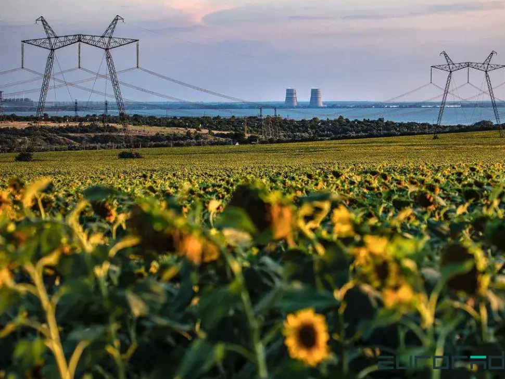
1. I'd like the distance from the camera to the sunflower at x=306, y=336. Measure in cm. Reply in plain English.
Relative to the camera, the sunflower at x=306, y=336 sits at a depth of 299.4 cm.
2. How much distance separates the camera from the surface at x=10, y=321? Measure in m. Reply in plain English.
From where the picture was taken, the surface at x=10, y=321 is about 3.523 m away.
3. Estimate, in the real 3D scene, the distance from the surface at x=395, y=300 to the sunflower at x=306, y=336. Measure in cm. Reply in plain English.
The real-world distance between the surface at x=395, y=300 and the sunflower at x=306, y=336 is approximately 30.0 cm.
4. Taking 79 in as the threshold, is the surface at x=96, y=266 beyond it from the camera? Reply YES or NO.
YES
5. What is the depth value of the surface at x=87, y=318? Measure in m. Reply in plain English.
The range from the camera to the surface at x=87, y=318 is 3.389 m.
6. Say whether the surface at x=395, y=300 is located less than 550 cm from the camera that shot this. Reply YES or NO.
YES
